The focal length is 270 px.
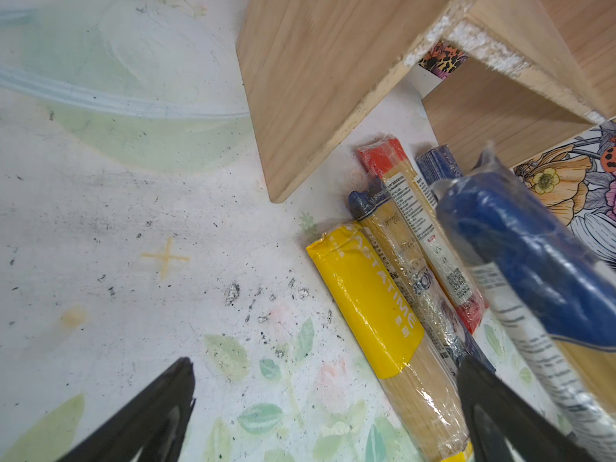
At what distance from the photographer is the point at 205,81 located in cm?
29.2

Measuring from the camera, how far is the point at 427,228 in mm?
359

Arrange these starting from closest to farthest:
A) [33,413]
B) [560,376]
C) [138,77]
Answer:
[560,376]
[33,413]
[138,77]

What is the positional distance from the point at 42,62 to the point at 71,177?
3.82 inches

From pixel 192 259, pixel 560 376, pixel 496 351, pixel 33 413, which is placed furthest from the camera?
pixel 496 351

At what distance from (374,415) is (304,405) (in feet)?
0.269

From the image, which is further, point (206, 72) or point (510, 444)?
point (206, 72)

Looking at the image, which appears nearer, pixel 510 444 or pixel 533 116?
pixel 510 444

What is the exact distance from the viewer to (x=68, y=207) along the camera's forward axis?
0.678 ft

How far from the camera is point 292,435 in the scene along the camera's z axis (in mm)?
231

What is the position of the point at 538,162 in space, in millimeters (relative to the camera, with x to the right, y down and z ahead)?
(630, -176, 677)

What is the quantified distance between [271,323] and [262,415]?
66 mm

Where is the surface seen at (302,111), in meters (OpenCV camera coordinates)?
(-0.004, -0.091, 0.215)

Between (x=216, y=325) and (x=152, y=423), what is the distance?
6.17 inches

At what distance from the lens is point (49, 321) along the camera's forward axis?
0.607 ft

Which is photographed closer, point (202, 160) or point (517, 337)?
point (517, 337)

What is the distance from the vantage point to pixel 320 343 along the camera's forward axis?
267mm

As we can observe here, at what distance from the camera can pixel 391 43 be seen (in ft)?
0.456

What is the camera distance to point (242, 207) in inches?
10.63

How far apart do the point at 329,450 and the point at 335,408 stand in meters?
0.029

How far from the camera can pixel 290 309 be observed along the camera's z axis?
0.861 ft

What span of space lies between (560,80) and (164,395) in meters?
0.326

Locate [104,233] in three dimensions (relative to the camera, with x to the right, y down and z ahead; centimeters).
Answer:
(-15.0, 0.2, 21.2)
